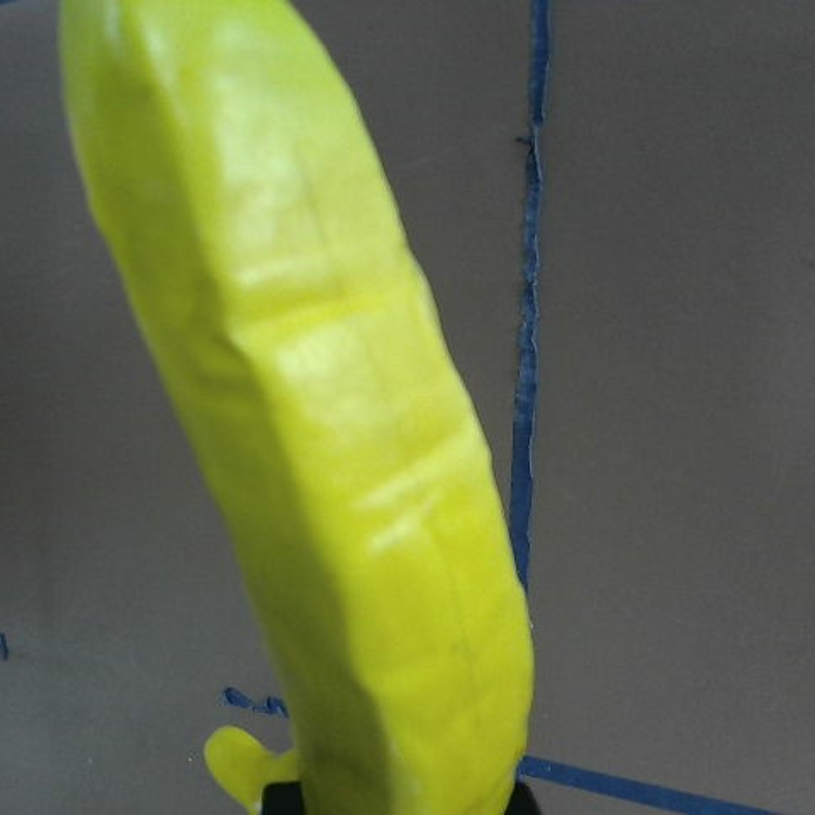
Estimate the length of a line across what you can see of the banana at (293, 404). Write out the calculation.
Real size ≈ 4.2 cm
Edge pixels: (185, 428), (454, 369)
Size in the image = √((454 - 185)² + (428 - 369)²) = 275 px
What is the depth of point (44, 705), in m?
0.496
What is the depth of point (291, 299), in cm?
10.8
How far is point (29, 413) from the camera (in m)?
0.481
